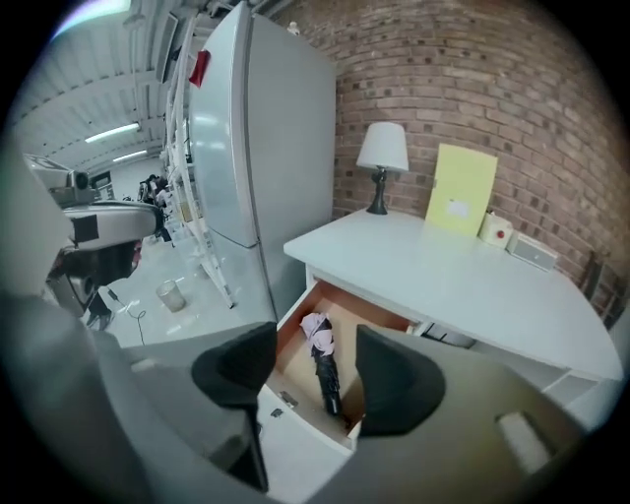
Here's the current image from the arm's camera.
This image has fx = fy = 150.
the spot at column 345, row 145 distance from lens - 68.3 cm
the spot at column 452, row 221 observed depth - 47.3 cm
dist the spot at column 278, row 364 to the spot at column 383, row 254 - 41.6 cm
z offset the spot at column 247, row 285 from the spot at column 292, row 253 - 29.1 cm
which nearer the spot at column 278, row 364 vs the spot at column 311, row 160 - the spot at column 278, row 364
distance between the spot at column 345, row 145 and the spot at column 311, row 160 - 27.2 cm
